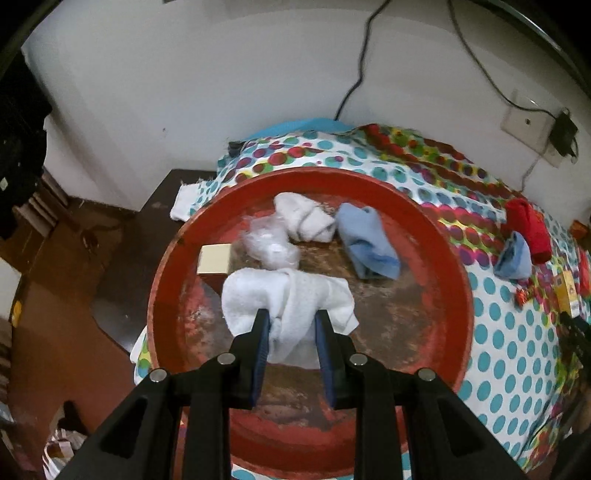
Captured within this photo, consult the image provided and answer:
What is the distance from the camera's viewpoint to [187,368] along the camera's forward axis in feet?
0.64

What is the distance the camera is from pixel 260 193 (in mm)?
273

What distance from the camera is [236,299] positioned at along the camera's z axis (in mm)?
116

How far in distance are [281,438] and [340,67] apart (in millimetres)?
473

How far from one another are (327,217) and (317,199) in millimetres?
62

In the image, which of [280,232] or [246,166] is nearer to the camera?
[280,232]

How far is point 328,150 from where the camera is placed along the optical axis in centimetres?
29.9

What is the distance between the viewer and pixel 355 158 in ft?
0.98

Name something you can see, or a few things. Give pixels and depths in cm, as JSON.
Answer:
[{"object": "red tray", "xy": [166, 266], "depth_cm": 21.6}]

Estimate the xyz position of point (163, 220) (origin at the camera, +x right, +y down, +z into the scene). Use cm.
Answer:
(-31.8, -8.6, 49.4)

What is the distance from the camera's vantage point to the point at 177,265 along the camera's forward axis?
230 mm

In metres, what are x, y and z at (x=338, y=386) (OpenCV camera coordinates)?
(0.015, 0.043, 0.064)

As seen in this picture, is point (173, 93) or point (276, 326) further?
point (173, 93)

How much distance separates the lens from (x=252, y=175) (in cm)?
29.7

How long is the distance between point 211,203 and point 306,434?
0.26 meters

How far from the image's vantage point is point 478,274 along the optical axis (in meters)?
0.22

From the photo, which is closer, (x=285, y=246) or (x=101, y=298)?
(x=285, y=246)

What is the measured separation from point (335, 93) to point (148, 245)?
0.51 m
